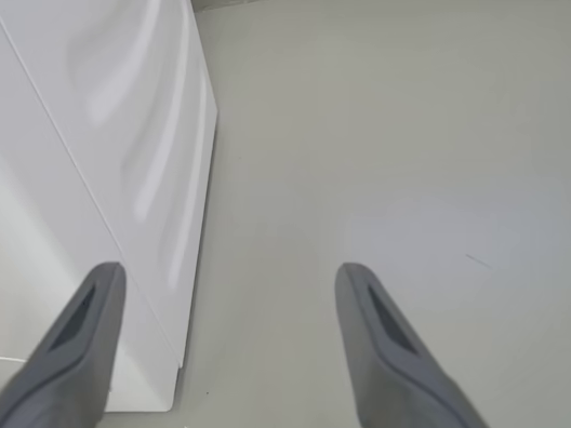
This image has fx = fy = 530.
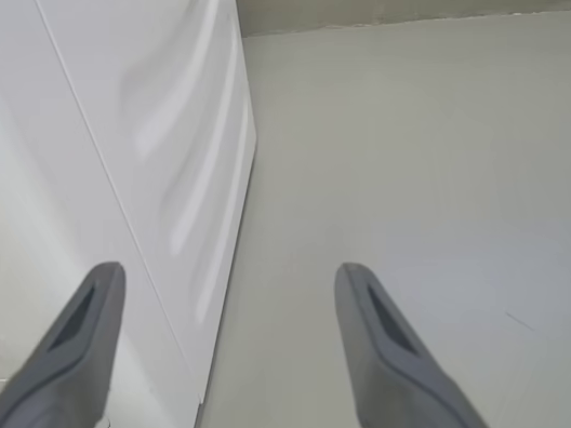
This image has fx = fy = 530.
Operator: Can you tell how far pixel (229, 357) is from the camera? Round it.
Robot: The depth is 20 inches.
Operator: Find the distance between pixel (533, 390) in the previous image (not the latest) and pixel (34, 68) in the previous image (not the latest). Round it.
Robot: approx 17 inches
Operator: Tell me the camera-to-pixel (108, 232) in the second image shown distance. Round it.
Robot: That's 11 inches.
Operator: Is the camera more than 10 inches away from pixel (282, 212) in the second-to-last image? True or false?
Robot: true
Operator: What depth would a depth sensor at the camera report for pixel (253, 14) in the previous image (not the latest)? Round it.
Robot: It's about 35 inches away.
